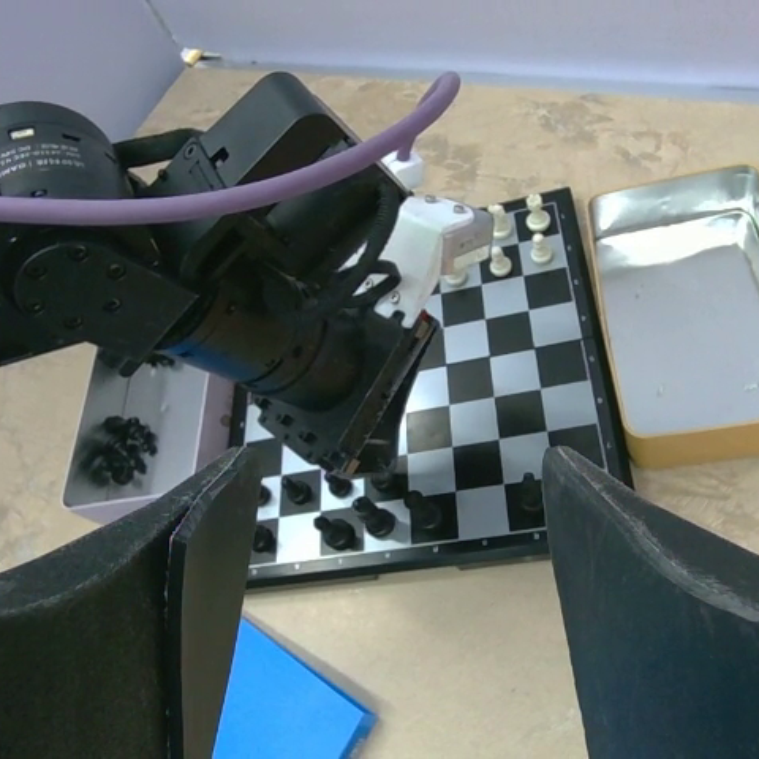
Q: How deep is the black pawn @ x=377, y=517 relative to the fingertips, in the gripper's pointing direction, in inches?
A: 5.2 in.
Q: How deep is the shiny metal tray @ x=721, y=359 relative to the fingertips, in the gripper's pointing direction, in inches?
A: 8.3 in.
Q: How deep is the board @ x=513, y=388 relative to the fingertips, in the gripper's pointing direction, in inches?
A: 8.3 in.
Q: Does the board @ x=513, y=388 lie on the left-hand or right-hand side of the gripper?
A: Right.
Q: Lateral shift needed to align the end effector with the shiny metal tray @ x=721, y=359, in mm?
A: 206 mm right.
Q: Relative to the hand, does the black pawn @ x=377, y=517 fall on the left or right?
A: Left.
